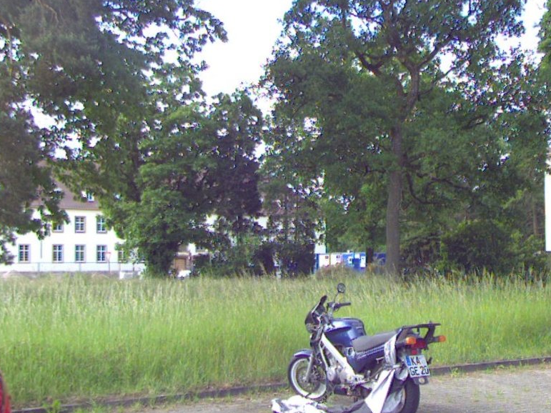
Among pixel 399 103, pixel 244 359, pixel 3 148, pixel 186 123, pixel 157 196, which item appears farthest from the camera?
pixel 186 123

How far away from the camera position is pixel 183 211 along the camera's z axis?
49848 millimetres

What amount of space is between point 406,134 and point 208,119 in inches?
1124

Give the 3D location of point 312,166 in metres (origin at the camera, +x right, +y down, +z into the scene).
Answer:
(1.55, -1.57, 29.24)

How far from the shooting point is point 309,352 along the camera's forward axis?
7.81m

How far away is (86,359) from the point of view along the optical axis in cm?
825

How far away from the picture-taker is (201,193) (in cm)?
5418

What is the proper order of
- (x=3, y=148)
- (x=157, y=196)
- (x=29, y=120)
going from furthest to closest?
(x=157, y=196) → (x=29, y=120) → (x=3, y=148)

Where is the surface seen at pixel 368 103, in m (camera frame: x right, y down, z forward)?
(3.16, -3.35, 24.11)

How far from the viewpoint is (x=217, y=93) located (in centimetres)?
5684

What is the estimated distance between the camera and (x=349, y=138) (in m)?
27.2

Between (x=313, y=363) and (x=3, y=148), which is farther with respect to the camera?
(x=3, y=148)

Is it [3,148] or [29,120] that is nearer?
[3,148]

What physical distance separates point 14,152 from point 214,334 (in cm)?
1476

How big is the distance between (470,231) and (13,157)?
2164 cm

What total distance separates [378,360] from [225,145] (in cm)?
4719

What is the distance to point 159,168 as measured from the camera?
50.3 m

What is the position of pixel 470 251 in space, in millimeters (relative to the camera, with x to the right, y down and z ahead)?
(9478, 2142, 33984)

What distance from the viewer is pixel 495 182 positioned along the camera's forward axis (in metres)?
32.3

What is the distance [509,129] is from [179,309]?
1771 centimetres

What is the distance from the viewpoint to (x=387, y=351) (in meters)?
6.48

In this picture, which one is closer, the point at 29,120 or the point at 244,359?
the point at 244,359

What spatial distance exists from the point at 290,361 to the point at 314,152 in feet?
64.8
